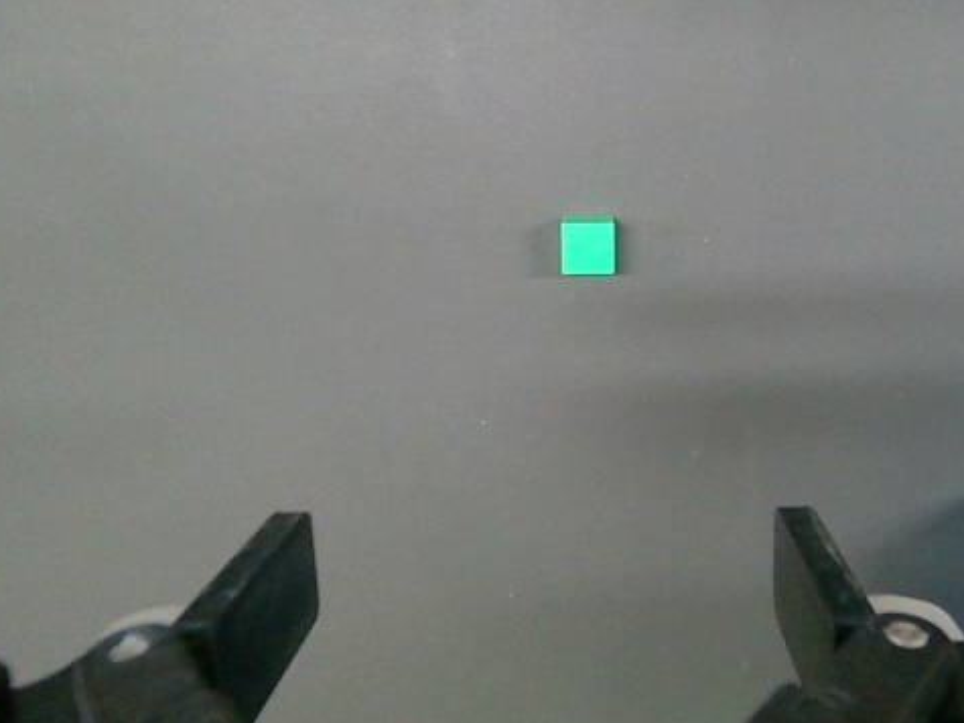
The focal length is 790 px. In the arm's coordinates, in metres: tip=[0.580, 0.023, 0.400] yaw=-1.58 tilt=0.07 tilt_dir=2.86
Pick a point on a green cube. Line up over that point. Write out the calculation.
Green cube: at (587, 236)
Spot straight below the gripper: (593, 268)
Gap right in the picture: about -0.003 m
Gap up in the picture: about 0.022 m
Picture right, in the arm's axes = (cos(yaw), sin(yaw)) = (cos(-1.58), sin(-1.58)) = (-0.009, -1.000)
Picture up, in the arm's axes = (-sin(yaw), cos(yaw)) = (1.000, -0.009)
Move = gap right * picture right + gap up * picture up = -0.003 * (-0.009, -1.000) + 0.022 * (1.000, -0.009) = (0.022, 0.003) m
Goal = tip + move = (0.580, 0.023) + (0.022, 0.003) = (0.602, 0.026) m
Distance to move = sqrt(0.022^2 + 0.003^2) = 0.022 m
Lined up before moving (within 0.02 m)? 0.022 >= 0.02, so no
